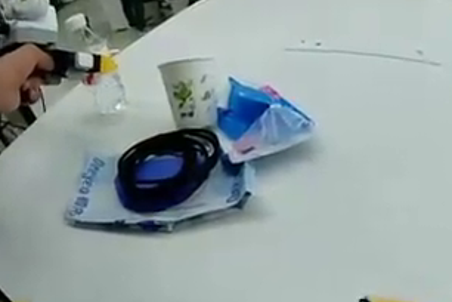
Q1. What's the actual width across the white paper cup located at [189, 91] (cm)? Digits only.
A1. 5.6

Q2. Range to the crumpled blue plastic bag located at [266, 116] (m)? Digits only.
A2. 0.289

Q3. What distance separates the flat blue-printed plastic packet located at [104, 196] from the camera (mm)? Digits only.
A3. 347

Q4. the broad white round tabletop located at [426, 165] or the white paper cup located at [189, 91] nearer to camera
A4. broad white round tabletop

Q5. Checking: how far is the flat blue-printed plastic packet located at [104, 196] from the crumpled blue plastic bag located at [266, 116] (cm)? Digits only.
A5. 19.8

